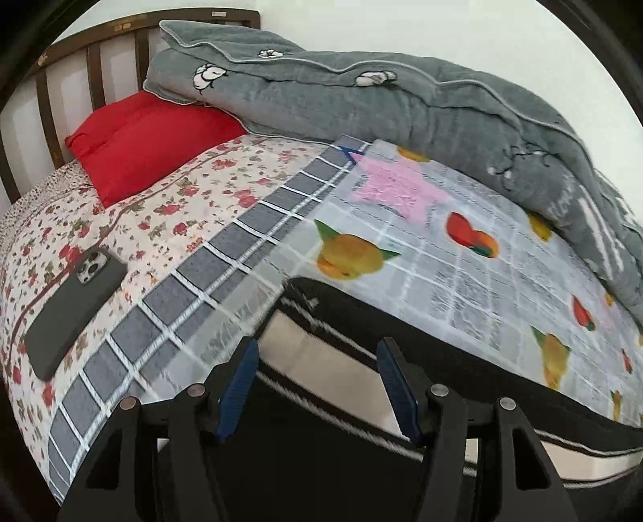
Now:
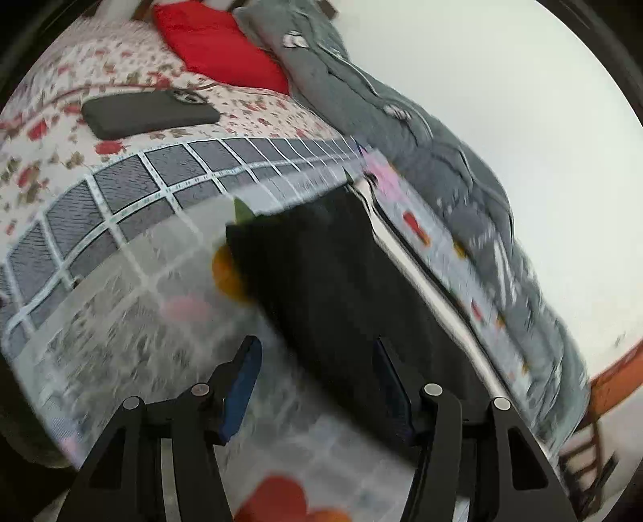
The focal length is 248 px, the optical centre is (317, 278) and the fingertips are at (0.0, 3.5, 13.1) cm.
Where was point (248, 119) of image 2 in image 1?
[156, 245]
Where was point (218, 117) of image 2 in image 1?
[125, 270]
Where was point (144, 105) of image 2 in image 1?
[56, 315]
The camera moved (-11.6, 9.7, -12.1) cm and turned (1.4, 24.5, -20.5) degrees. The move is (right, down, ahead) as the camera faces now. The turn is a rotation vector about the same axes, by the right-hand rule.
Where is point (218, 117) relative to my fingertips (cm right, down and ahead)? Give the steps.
In image 1: (125, 270)
Lens distortion: too large to triangulate
Depth by eye ≈ 20.6 cm
Right of the camera ≈ -10.5 cm
Down from the camera ≈ -17.0 cm
From the fingertips = (right, down, depth) − fingertips = (-10.5, -17.0, 20.6) − (0.0, 3.5, 13.1) = (-10.5, -20.5, 7.5) cm
Between the fingers? no
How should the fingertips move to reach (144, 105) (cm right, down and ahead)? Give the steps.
In image 1: (56, 315)
Lens distortion: too large to triangulate
Depth by eye ≈ 13.6 cm
Right of the camera ≈ -15.2 cm
Down from the camera ≈ -15.1 cm
From the fingertips = (right, down, depth) − fingertips = (-15.2, -15.1, 13.6) − (0.0, 3.5, 13.1) = (-15.2, -18.6, 0.5) cm
Between the fingers? no
